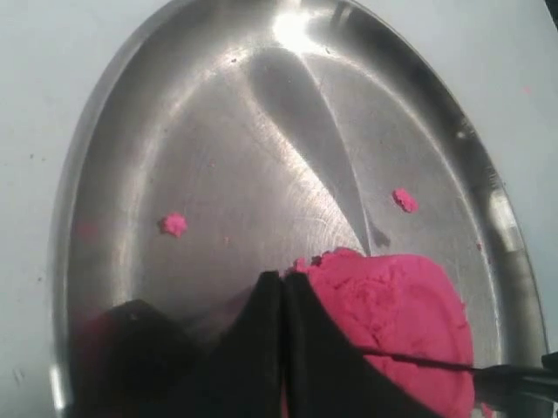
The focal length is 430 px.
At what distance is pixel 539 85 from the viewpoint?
453 millimetres

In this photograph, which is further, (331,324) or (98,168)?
(98,168)

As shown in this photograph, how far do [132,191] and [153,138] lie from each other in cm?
2.0

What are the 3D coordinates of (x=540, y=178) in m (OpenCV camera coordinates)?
(0.223, -0.010, 0.368)

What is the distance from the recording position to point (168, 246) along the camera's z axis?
12.9 cm

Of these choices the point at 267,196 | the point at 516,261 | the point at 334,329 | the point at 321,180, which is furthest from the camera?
the point at 516,261

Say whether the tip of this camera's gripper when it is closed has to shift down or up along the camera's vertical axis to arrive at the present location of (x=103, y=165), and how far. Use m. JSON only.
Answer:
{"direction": "up", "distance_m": 0.038}

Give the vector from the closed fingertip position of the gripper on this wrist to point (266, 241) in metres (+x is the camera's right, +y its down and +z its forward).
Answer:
(-0.006, -0.013, 0.034)

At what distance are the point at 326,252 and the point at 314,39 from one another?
0.339 ft

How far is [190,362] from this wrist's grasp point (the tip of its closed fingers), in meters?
0.031

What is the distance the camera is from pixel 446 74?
309 mm

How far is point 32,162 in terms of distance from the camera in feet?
0.375

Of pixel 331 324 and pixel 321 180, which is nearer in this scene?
pixel 331 324

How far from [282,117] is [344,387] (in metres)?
0.128

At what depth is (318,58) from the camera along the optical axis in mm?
206

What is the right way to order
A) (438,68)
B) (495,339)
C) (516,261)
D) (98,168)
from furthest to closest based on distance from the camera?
(438,68) → (516,261) → (495,339) → (98,168)

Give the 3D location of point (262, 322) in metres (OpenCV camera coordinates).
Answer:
(-0.003, 0.027, 0.088)

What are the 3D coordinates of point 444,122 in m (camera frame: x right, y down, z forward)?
(0.099, -0.040, 0.257)

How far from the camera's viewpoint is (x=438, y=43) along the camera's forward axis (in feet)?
1.039

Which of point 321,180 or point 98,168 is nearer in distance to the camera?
point 98,168

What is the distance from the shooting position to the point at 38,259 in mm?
107

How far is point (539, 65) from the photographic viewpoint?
18.80 inches

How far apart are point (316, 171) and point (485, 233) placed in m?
0.134

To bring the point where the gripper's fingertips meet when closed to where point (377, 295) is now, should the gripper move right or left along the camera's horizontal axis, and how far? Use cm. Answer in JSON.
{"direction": "right", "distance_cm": 3.1}

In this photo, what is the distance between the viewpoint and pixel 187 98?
148 mm

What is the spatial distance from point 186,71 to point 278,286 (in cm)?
8.5

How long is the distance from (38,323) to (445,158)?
22.5 centimetres
